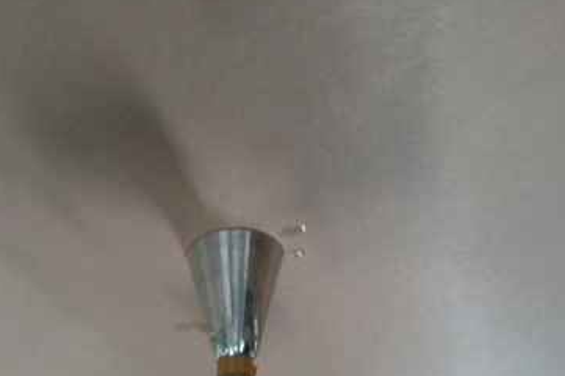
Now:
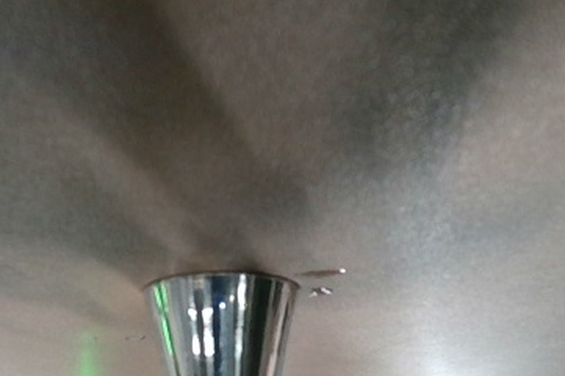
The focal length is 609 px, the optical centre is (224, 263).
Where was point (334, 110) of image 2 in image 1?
[266, 85]
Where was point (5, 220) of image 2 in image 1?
[119, 171]
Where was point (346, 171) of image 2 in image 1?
[282, 127]
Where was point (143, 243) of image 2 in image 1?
[187, 195]
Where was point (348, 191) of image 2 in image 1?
[286, 143]
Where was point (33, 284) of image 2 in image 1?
[121, 244]
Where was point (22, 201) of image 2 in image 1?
[131, 153]
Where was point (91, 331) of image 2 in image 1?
[149, 318]
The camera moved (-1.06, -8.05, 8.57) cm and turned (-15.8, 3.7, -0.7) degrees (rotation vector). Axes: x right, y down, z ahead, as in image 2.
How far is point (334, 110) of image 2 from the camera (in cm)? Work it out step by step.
In image 1: (266, 85)
Lens distortion: small
Corrected for the turn = (266, 85) rotated by (15.8, -3.7, 0.7) degrees = (233, -118)
Shift in y = -118 - 110 = -228 px
Pixels from centre = -118 - 263 = -381 px
Depth = (focal length × move down - pixels from centre × move ahead) / shift = (609 × (-8.05) - (-381) × 8.57) / (-228) = (-4902.45 - (-3265.17)) / (-228) = -1637.28 / (-228) = 7.2 cm
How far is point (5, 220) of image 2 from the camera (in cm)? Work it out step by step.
In image 1: (119, 171)
Lens distortion: small
Corrected for the turn = (119, 171) rotated by (15.8, -3.7, 0.7) degrees = (69, -18)
Shift in y = -18 - 220 = -238 px
Pixels from centre = -18 - 263 = -281 px
Depth = (focal length × move down - pixels from centre × move ahead) / shift = (609 × (-8.05) - (-281) × 8.57) / (-238) = (-4902.45 - (-2408.17)) / (-238) = -2494.28 / (-238) = 10.5 cm
